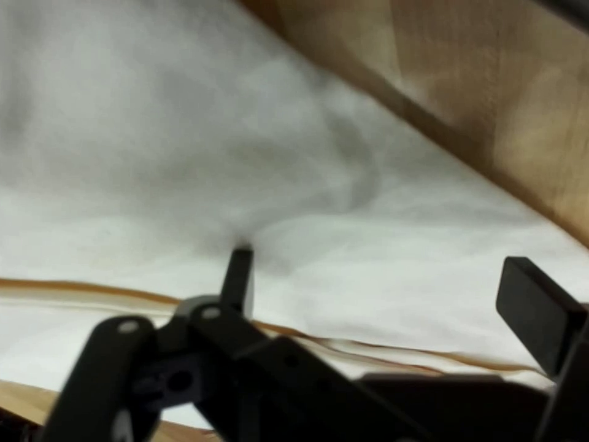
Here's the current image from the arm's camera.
Prompt: Is the spot at pixel column 409, row 228 in front of the spot at pixel column 585, row 42, as seen from the camera?
Response: no

Prompt: Where along the depth axis is the spot at pixel column 391, row 153, counting from the camera?
Response: I'd estimate 133 millimeters.

Prompt: The spot at pixel column 284, row 317 and the spot at pixel column 409, row 228: distance?
Response: Approximately 75 millimeters.

Prompt: 61 millimeters — is the spot at pixel column 363, row 107 closer than that to the camera?
Response: no

Prompt: what is distance between the spot at pixel column 391, row 153 and the spot at pixel column 585, row 42
Response: About 58 millimeters apart.

Prompt: How far away from the viewer does the spot at pixel column 227, row 127 sit?
Response: Close to 118 millimeters.

